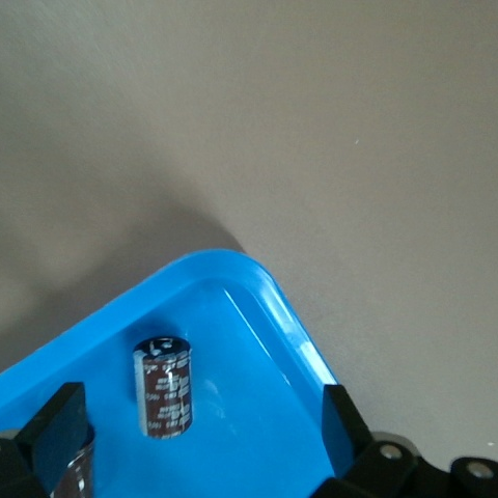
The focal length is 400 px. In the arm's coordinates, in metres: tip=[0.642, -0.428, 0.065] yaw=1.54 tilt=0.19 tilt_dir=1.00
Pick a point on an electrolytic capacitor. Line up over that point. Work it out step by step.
Electrolytic capacitor: at (160, 357)
Going straight down, the gripper lands at: (193, 350)
Error right in the image ~ -0.018 m
Error up in the image ~ 0.003 m
Image right, in the arm's axes = (cos(yaw), sin(yaw)) = (cos(1.54), sin(1.54)) = (0.031, 1.000)
Image up, in the arm's axes = (-sin(yaw), cos(yaw)) = (-1.000, 0.031)
Move = error right * image right + error up * image up = -0.018 * (0.031, 1.000) + 0.003 * (-1.000, 0.031) = (-0.004, -0.018) m
Target = tip + move = (0.642, -0.428) + (-0.004, -0.018) = (0.638, -0.446) m
Length of the move = sqrt((-0.004)**2 + (-0.018)**2) = 0.018 m
Lined up before moving (within 0.02 m)? 0.018 < 0.02, so yes
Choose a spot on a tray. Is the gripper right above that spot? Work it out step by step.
Tray: at (252, 443)
Going straight down, the gripper lands at: (193, 350)
Error right in the image ~ 0.035 m
Error up in the image ~ -0.072 m
Image right, in the arm's axes = (cos(yaw), sin(yaw)) = (cos(1.54), sin(1.54)) = (0.031, 1.000)
Image up, in the arm's axes = (-sin(yaw), cos(yaw)) = (-1.000, 0.031)
Move = error right * image right + error up * image up = 0.035 * (0.031, 1.000) + (-0.072) * (-1.000, 0.031) = (0.073, 0.033) m
Target = tip + move = (0.642, -0.428) + (0.073, 0.033) = (0.715, -0.395) m
Length of the move = sqrt(0.073**2 + 0.033**2) = 0.080 m
Lined up (within 0.02 m)? 0.080 >= 0.02, so no
